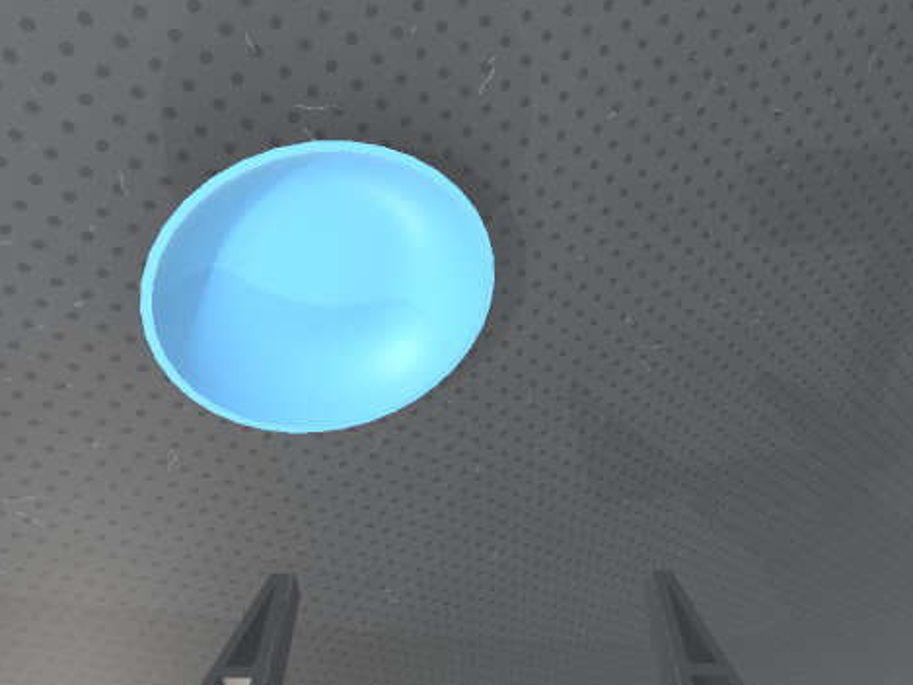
I need to line up with the bowl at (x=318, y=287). How far sideways in mm?
=> I'd say 53 mm left.
Would lining up on the point at (x=86, y=300) mean heading right? Reply YES or NO.
=> NO
Can you confirm the point at (x=8, y=67) lies to the right of the end effector? Reply YES or NO.
=> NO
What's the distance from the claw tips to the point at (x=703, y=26) in mm?
=> It measures 203 mm.
How far is the bowl beyond where the jaws currently end, along the gripper axis in mm?
=> Roughly 139 mm ahead of the tips.
What's the along-axis gap between the gripper tips and the point at (x=86, y=300) in mm?
=> That'd be 120 mm.
